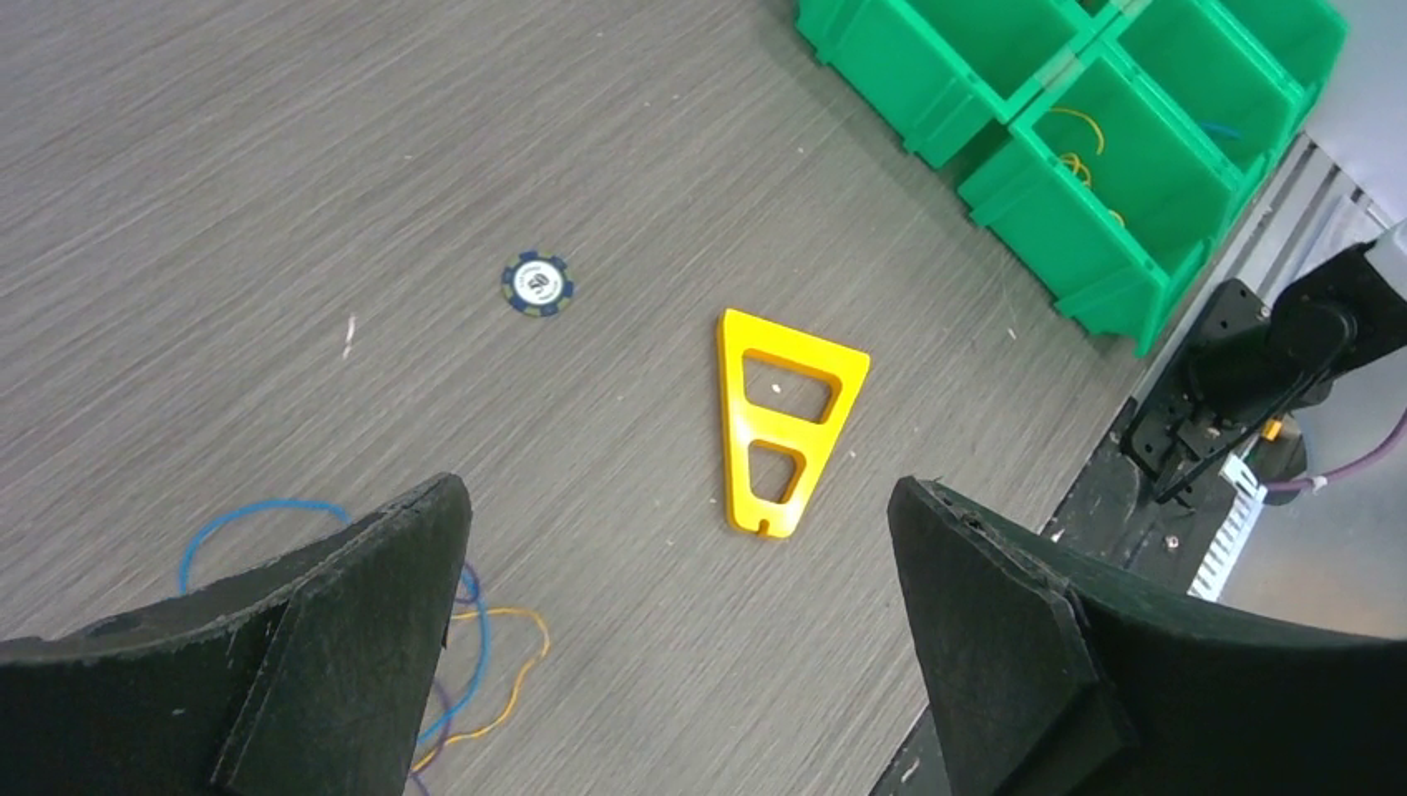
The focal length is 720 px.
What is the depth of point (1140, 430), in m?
0.500
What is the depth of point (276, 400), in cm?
36.0
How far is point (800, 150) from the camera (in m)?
0.492
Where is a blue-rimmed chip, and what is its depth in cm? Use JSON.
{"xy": [540, 289], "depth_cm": 41.2}
